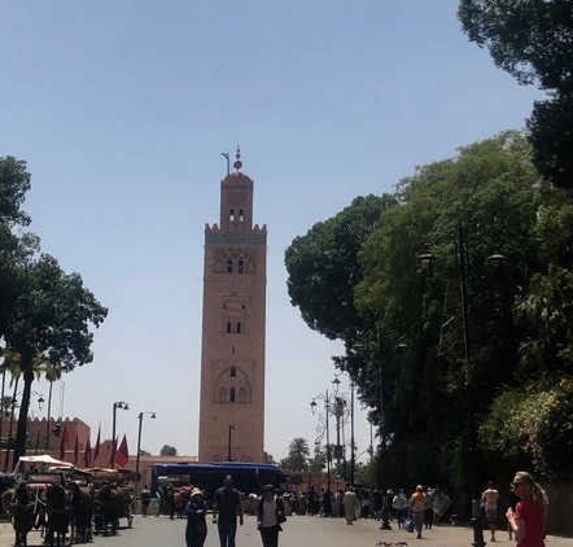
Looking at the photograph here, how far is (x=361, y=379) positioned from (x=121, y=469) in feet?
56.3

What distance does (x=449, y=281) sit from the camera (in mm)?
43073

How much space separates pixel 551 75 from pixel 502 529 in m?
19.9

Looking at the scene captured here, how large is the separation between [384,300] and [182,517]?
16940 mm

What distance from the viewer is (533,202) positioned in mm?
40786

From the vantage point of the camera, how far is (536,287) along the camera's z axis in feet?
110

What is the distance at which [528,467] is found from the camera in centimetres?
3474

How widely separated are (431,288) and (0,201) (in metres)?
21.6

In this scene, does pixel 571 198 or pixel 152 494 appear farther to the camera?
pixel 152 494

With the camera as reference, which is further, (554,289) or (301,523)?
(301,523)

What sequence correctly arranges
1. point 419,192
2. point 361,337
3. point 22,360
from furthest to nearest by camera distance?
point 361,337, point 22,360, point 419,192

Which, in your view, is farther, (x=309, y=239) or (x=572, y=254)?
(x=309, y=239)

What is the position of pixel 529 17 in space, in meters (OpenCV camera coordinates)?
(5.67, -5.98, 24.02)

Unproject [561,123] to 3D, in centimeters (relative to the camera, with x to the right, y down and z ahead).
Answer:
(599, -327, 2260)

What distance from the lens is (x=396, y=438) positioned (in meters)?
56.3

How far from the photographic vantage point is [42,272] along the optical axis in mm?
53511

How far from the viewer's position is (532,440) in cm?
3252

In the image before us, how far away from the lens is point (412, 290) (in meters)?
46.5

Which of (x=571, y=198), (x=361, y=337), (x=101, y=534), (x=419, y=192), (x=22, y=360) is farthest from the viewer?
(x=361, y=337)

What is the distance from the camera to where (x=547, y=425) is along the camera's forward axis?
31666mm

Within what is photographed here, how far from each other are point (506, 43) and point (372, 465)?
50114 mm

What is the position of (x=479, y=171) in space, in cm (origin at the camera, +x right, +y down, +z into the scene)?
(857, -456, 4637)

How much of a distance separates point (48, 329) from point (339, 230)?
21.9 m
